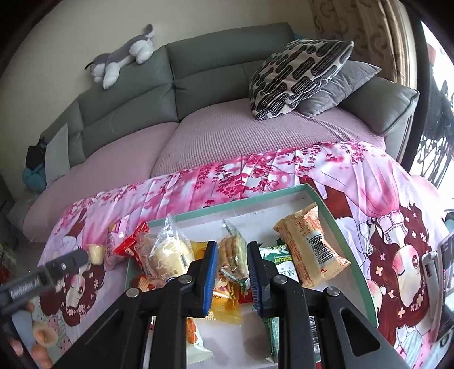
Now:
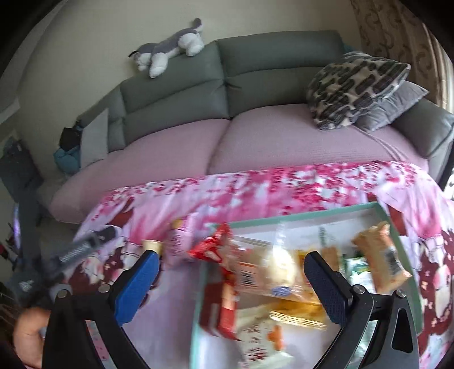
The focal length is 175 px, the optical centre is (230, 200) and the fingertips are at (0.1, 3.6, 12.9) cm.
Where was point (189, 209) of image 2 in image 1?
[127, 213]
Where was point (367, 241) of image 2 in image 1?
[287, 227]
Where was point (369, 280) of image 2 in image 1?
[290, 271]
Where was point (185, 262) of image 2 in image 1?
[119, 261]
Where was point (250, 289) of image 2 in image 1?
[154, 281]
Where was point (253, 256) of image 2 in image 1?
[151, 249]
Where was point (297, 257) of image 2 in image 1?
[195, 249]
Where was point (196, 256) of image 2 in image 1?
[120, 254]
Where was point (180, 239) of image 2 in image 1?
[113, 240]
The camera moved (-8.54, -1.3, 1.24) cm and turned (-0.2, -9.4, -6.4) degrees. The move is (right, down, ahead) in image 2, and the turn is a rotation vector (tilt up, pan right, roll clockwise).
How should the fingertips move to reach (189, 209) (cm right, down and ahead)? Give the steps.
In image 1: (127, 213)
Lens distortion: too large to triangulate
Depth ≈ 35.8 cm
Right of the camera = (x - centre x) * depth / focal length = (189 - 230) * 35.8 / 175 = -8.4 cm
Down from the camera = (y - centre y) * depth / focal length = (209 - 200) * 35.8 / 175 = 1.8 cm
From the fingertips = (right, down, depth) - fingertips = (-8.4, 1.8, 35.8) - (0.1, 3.6, 12.9) = (-8.5, -1.8, 22.9) cm
Between the fingers? no
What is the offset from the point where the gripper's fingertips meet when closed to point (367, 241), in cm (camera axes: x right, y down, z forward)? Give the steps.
In image 1: (287, 227)
Lens distortion: too large to triangulate
Depth ≈ 17.8 cm
Right of the camera ≈ 18.5 cm
Down from the camera ≈ 5.5 cm
From the fingertips = (right, down, depth) - fingertips = (18.5, 5.5, 17.8) - (0.1, 3.6, 12.9) = (18.4, 1.9, 4.9) cm
Between the fingers? no
